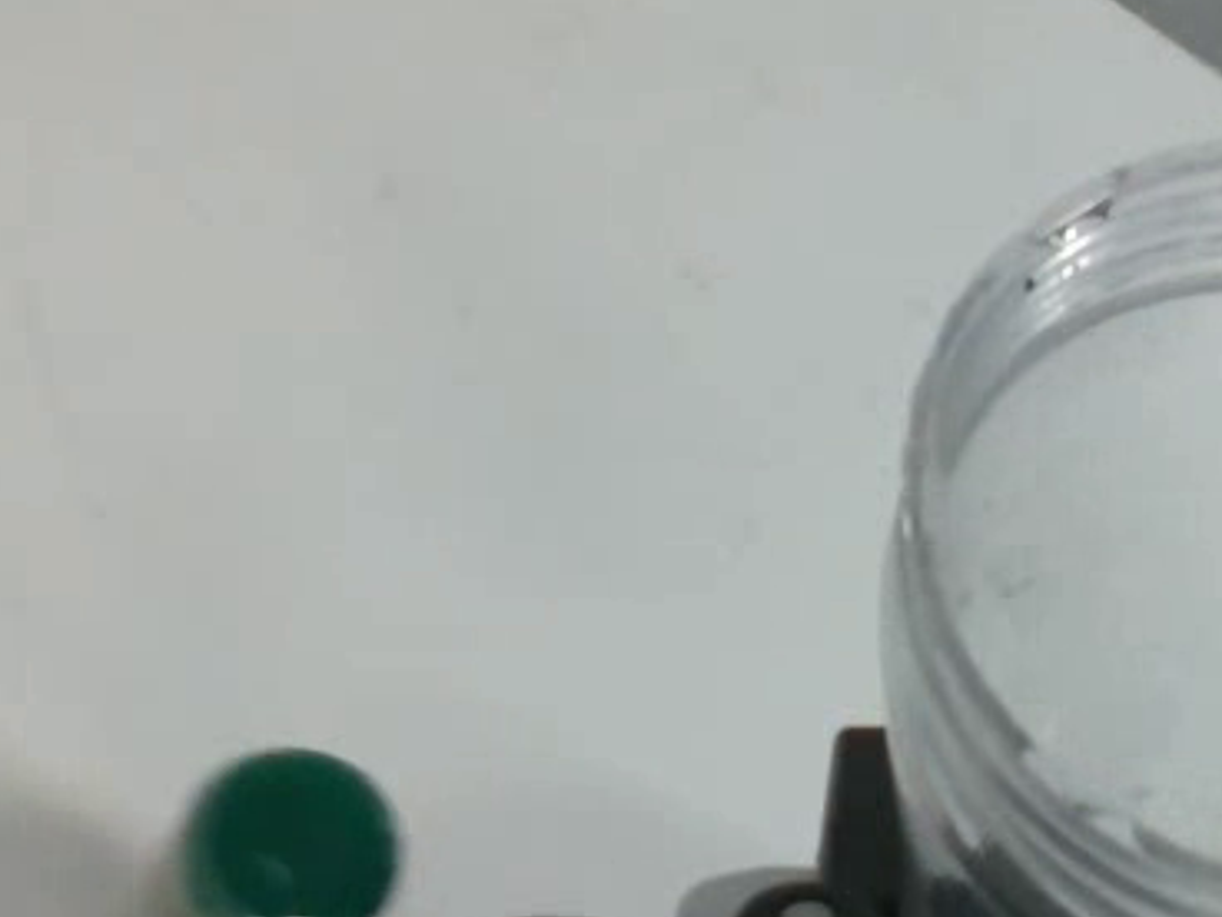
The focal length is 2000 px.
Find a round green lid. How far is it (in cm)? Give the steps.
Position in the image: (290, 832)
Edge pixels: (184, 850), (396, 850)
Apparent span = 396 - 184 = 212 px
True span ≈ 3.5 cm
Distance = focal length × true span / apparent span = 2000 × 3.5 / 212 = 33.0 cm
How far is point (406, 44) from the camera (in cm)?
56.9
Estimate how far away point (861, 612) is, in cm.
56.2
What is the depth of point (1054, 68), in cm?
70.9
